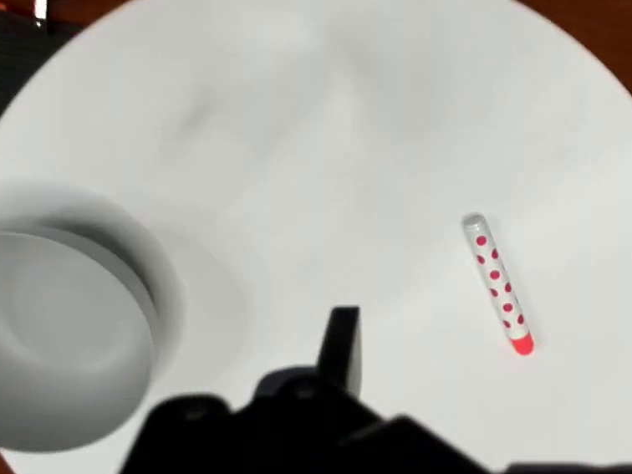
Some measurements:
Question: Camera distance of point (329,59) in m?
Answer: 0.434 m

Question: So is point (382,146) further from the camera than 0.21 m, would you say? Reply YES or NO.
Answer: YES

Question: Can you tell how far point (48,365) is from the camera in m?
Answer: 0.513 m

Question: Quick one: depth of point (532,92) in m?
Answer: 0.432 m

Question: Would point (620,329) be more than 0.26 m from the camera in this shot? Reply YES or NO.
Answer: YES

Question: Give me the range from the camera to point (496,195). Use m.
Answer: 0.458 m

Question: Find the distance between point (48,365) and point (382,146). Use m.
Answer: 0.312 m

